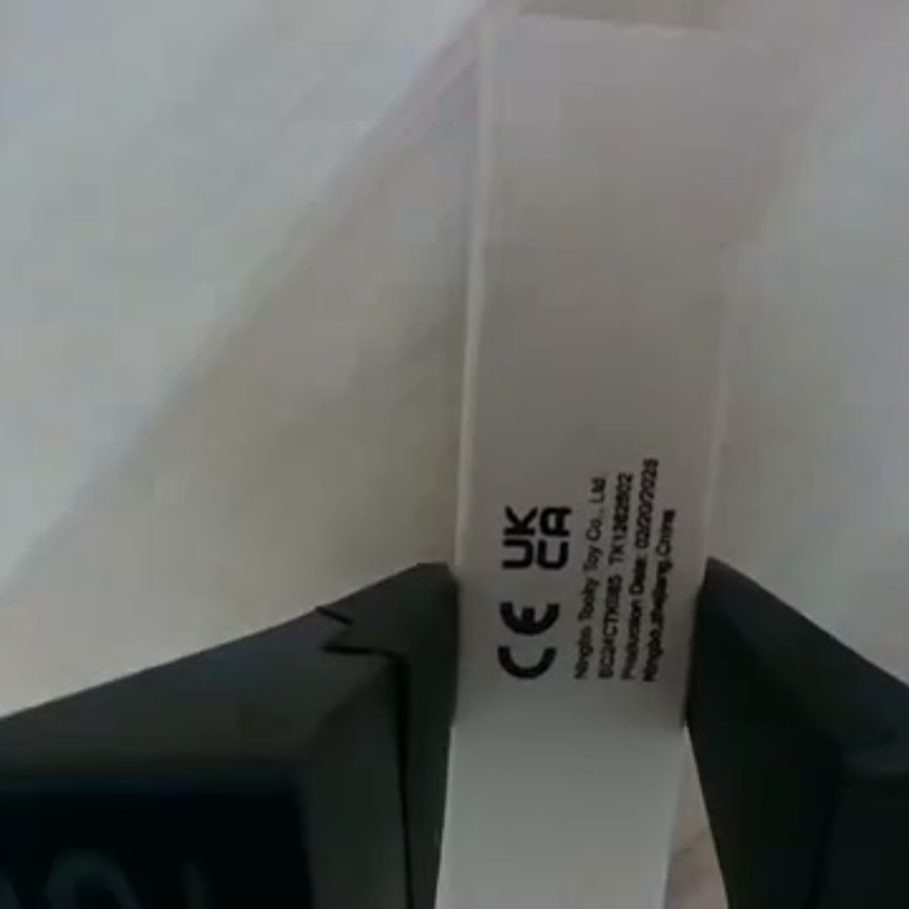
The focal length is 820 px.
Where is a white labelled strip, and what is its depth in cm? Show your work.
Position in the image: (592, 455)
Endpoints: (459, 452), (712, 463)
Apparent size = √((712 - 459)² + (463 - 452)²) = 253 px
Physical size ≈ 3.3 cm
Depth = focal length · physical size / apparent size = 820 · 3.3 / 253 = 10.7 cm
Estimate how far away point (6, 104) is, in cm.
11.5
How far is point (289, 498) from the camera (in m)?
0.121
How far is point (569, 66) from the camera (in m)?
0.098
